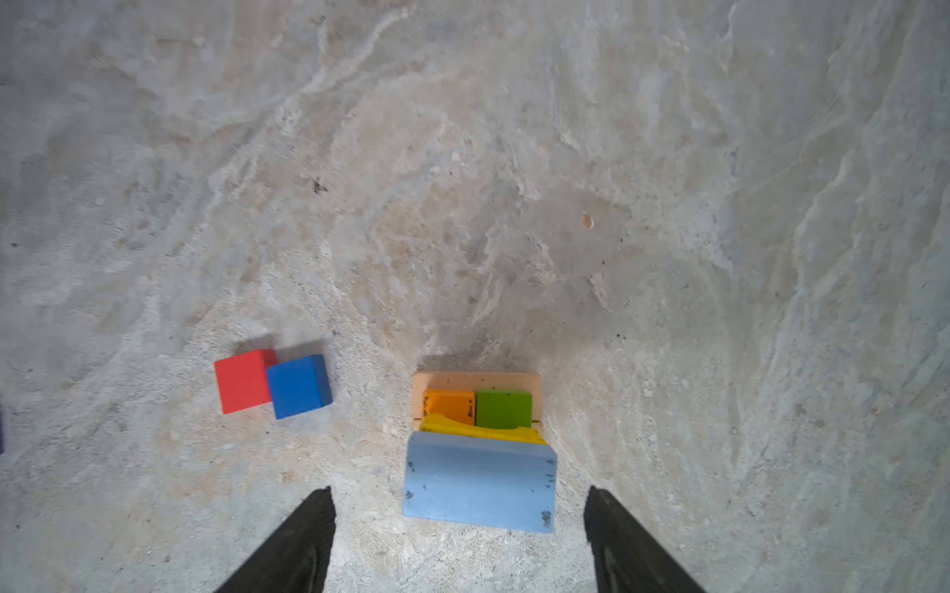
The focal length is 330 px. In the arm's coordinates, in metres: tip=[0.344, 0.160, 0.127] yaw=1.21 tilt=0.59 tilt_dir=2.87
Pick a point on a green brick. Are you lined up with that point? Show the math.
Green brick: at (502, 406)
Where the gripper would land: (459, 469)
Gap right in the picture ~ 0.021 m
Gap up in the picture ~ 0.016 m
Picture right, in the arm's axes = (cos(yaw), sin(yaw)) = (cos(1.21), sin(1.21)) = (0.353, 0.936)
Picture up, in the arm's axes = (-sin(yaw), cos(yaw)) = (-0.936, 0.353)
Move = gap right * picture right + gap up * picture up = 0.021 * (0.353, 0.936) + 0.016 * (-0.936, 0.353) = (-0.008, 0.025) m
New position = tip + move = (0.344, 0.160) + (-0.008, 0.025) = (0.336, 0.185) m
Distance to move = sqrt((-0.008)**2 + 0.025**2) = 0.026 m
Lined up (within 0.02 m)? 0.026 >= 0.02, so no
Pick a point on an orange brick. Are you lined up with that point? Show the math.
Orange brick: at (453, 404)
Where the gripper would land: (459, 469)
Gap right in the picture ~ -0.005 m
Gap up in the picture ~ 0.017 m
Picture right, in the arm's axes = (cos(yaw), sin(yaw)) = (cos(1.21), sin(1.21)) = (0.353, 0.936)
Picture up, in the arm's axes = (-sin(yaw), cos(yaw)) = (-0.936, 0.353)
Move = gap right * picture right + gap up * picture up = -0.005 * (0.353, 0.936) + 0.017 * (-0.936, 0.353) = (-0.018, 0.001) m
New position = tip + move = (0.344, 0.160) + (-0.018, 0.001) = (0.326, 0.161) m
Distance to move = sqrt((-0.018)**2 + 0.001**2) = 0.018 m
Lined up (within 0.02 m)? 0.018 < 0.02, so yes
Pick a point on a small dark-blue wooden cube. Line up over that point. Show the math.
Small dark-blue wooden cube: at (298, 381)
Where the gripper would land: (459, 469)
Gap right in the picture ~ -0.098 m
Gap up in the picture ~ 0.028 m
Picture right, in the arm's axes = (cos(yaw), sin(yaw)) = (cos(1.21), sin(1.21)) = (0.353, 0.936)
Picture up, in the arm's axes = (-sin(yaw), cos(yaw)) = (-0.936, 0.353)
Move = gap right * picture right + gap up * picture up = -0.098 * (0.353, 0.936) + 0.028 * (-0.936, 0.353) = (-0.061, -0.082) m
New position = tip + move = (0.344, 0.160) + (-0.061, -0.082) = (0.283, 0.078) m
Distance to move = sqrt((-0.061)**2 + (-0.082)**2) = 0.102 m
Lined up before the move (within 0.02 m)? 0.102 >= 0.02, so no
